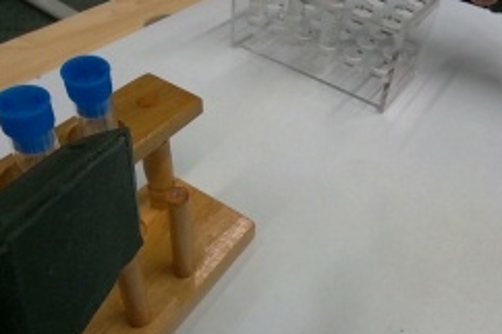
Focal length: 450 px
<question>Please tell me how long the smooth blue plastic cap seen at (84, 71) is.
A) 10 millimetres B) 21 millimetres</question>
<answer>B)</answer>
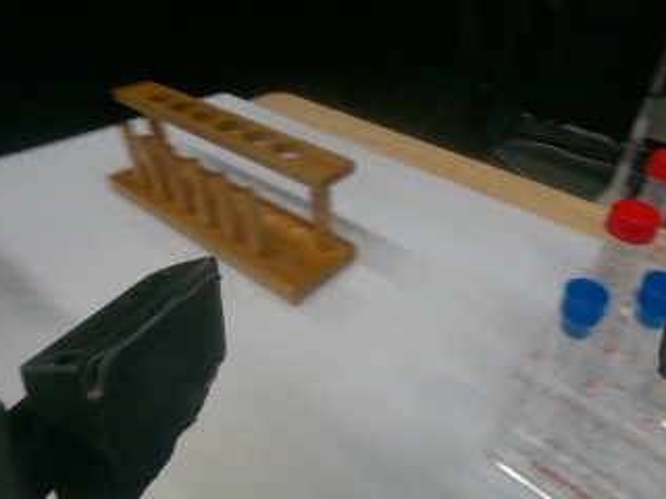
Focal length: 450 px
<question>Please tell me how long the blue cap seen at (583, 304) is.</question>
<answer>22 millimetres.</answer>
